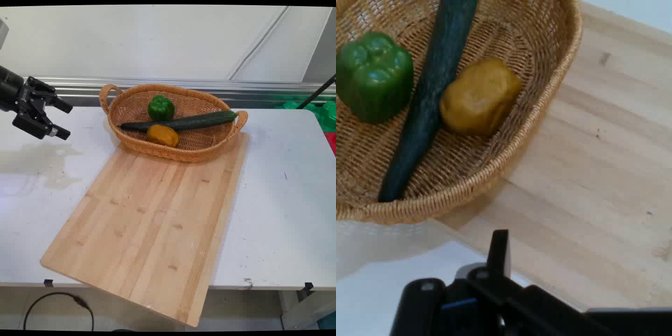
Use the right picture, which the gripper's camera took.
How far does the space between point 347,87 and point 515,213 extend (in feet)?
0.645

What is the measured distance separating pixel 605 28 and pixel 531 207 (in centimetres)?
27.0

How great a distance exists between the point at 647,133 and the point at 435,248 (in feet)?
0.830

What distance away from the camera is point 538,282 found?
0.379m

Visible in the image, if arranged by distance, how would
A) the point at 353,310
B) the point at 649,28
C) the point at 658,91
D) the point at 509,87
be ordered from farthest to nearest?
1. the point at 649,28
2. the point at 658,91
3. the point at 509,87
4. the point at 353,310

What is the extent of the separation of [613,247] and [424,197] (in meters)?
0.180

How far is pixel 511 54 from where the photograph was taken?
50.5 centimetres

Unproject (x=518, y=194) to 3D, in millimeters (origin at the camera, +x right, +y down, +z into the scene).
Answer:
(14, 27, 423)

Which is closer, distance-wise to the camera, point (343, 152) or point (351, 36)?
point (343, 152)

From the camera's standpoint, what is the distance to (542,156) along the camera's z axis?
1.461ft

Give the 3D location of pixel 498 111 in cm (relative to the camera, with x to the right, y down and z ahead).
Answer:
(-0.6, -5.6, 41.9)

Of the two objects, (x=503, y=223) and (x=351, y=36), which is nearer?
(x=503, y=223)

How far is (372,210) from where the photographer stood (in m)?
0.334

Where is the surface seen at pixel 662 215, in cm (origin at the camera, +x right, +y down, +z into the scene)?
(15.3, 4.7, 40.6)

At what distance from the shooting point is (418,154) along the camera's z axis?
41.4 cm

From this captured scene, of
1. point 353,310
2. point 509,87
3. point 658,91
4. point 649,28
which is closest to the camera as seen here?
point 353,310

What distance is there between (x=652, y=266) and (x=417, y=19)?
0.393 m

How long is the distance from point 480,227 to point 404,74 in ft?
0.537

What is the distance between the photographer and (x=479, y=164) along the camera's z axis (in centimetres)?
42.8

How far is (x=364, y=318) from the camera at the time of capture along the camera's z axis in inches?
14.69

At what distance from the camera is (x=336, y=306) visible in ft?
1.246

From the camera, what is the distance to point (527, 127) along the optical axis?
0.371 meters

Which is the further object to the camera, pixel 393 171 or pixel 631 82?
pixel 631 82
